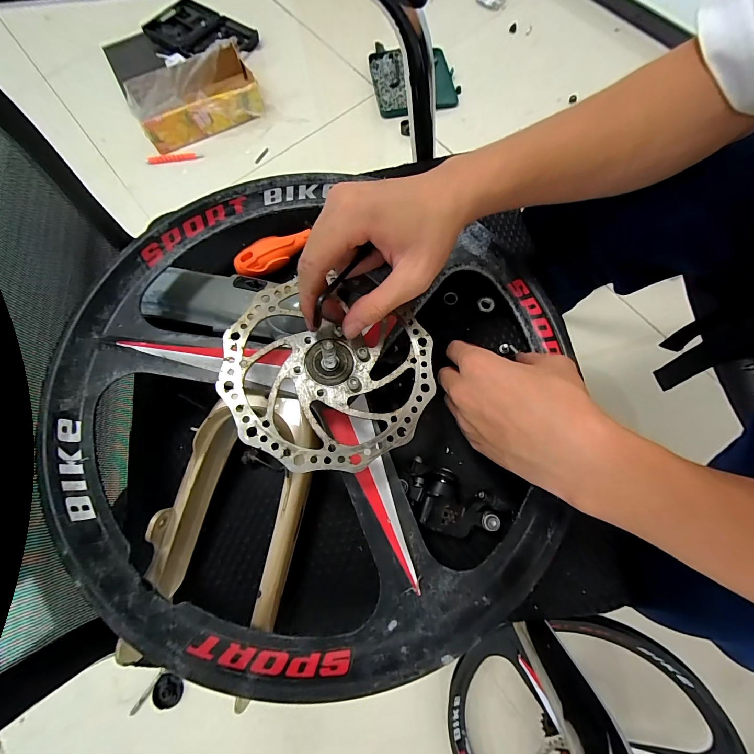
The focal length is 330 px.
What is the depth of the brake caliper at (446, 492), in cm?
26.7
